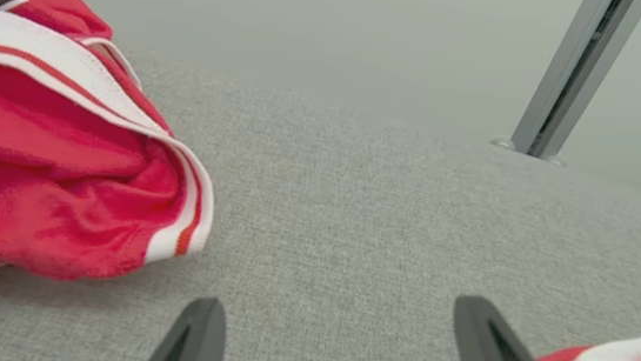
Input: Note to self: check how much farther the point at (342, 201) is from the camera than the point at (37, 299). Use millimetres. Tell me briefly.
Output: My estimate is 88 mm.
Input: What's the depth of the point at (220, 89) in this frame (millimetres)? Tell me briefly.
Output: It's 334 mm away.
Input: Depth reading at the point at (399, 155) (millimetres)? Tell me briefly.
Output: It's roughly 324 mm from the lens.
Input: From the camera, how far is the point at (461, 196) (millimetres)? Tell me briefly.
Output: 300 mm from the camera.
Input: how far between the point at (342, 201) and the point at (37, 299)
Use millimetres. Tell me briefly.
Output: The distance is about 133 mm.
Input: I need the actual distance from the point at (461, 196) to the point at (42, 61), not the on-screen one. Use millimetres. Tell me briefly.
Output: About 200 mm.
Input: If you stretched a string from the point at (603, 267) straight to the point at (399, 155), how long would it be (millimetres)? Tell me briefly.
Output: The distance is about 122 mm.
Input: which of the point at (603, 267) and the point at (42, 61) does the camera see from farther away
Tell me briefly.
Output: That would be the point at (603, 267).
